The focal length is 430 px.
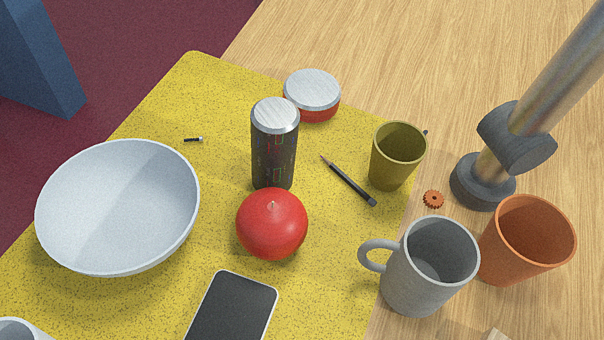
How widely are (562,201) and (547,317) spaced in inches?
6.84

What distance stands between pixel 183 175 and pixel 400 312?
29.6cm

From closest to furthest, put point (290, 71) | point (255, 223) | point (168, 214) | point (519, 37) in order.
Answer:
point (255, 223), point (168, 214), point (290, 71), point (519, 37)

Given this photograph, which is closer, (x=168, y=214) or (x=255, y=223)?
(x=255, y=223)

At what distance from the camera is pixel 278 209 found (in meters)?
0.457

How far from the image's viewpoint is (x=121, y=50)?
1.958 metres

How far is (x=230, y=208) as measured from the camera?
539 millimetres

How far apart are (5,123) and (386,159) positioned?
67.64 inches

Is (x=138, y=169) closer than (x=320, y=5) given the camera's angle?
Yes

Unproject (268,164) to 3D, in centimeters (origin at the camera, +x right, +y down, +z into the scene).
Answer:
(-3.8, -0.6, 49.0)

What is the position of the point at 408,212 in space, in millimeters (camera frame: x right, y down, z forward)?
(138, 55, 559)

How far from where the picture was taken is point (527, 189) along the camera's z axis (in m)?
0.597

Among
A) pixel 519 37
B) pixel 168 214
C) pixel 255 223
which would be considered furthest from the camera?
pixel 519 37

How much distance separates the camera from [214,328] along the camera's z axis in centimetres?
44.8

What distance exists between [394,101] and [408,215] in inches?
7.90

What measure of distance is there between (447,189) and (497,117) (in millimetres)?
131

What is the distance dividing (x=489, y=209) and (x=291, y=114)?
0.963 ft

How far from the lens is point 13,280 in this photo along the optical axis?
0.468 metres

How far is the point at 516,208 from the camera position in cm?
48.9

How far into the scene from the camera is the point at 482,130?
50.7cm

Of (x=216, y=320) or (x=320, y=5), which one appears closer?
(x=216, y=320)

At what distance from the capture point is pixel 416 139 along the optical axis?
54.0 cm

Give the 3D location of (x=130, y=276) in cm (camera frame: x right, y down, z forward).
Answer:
(-19.0, 11.8, 48.0)
